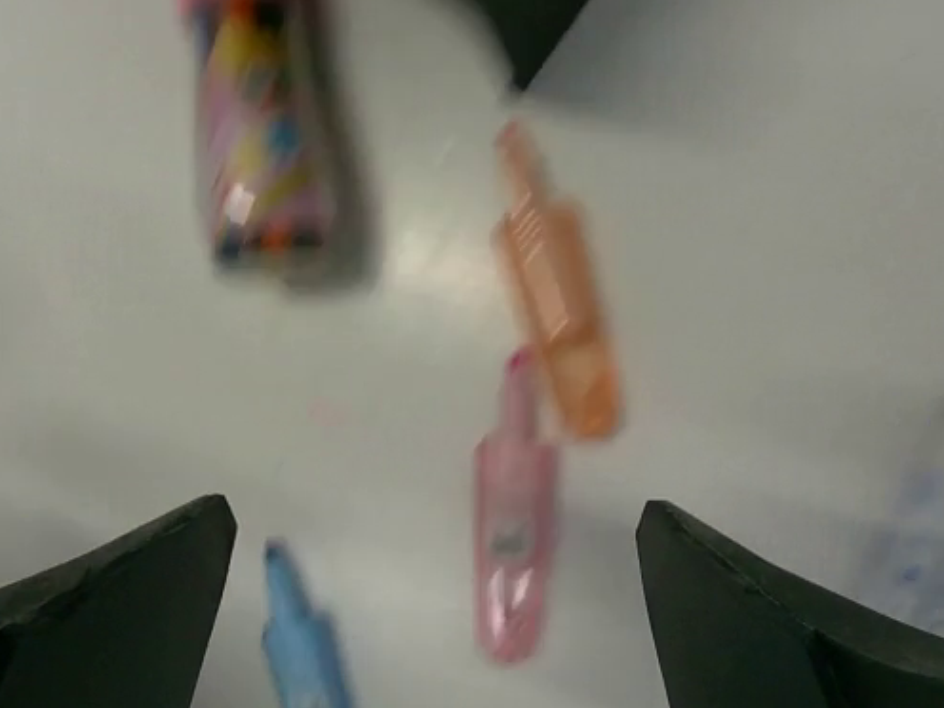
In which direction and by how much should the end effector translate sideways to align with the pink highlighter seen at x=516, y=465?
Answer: Right by 0.025 meters.
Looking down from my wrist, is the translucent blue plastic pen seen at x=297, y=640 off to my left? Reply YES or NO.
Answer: YES.
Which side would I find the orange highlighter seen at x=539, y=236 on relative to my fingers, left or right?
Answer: Right.
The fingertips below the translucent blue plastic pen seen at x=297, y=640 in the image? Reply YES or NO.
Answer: NO.
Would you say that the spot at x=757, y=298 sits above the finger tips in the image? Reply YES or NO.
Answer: YES.
